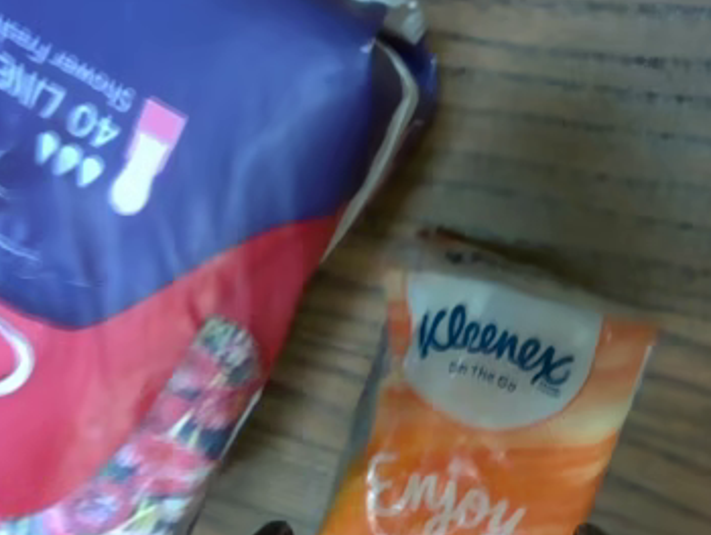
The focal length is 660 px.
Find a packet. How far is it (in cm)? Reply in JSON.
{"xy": [510, 361], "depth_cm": 11.6}
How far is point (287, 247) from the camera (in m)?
0.098
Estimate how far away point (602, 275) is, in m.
0.140
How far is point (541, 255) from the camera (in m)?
0.142
